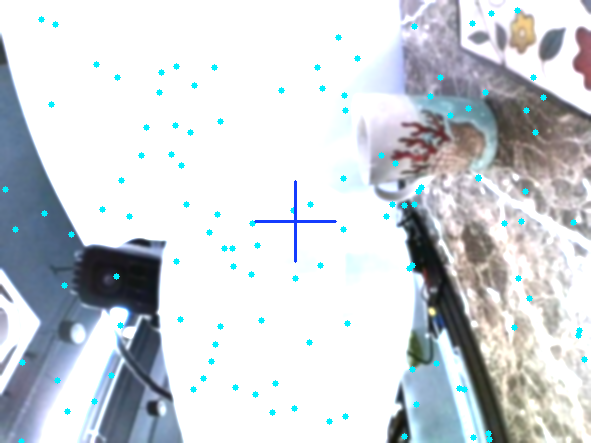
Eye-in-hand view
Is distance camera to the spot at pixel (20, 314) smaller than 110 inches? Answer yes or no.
Yes.

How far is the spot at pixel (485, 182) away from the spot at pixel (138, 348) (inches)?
32.5 inches.

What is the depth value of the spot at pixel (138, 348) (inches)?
28.3 inches.

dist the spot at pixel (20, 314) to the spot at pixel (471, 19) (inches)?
87.9 inches.

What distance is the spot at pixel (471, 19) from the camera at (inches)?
8.9 inches.

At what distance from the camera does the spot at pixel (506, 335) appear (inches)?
10.4 inches.

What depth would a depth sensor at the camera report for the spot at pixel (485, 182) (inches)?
11.8 inches.

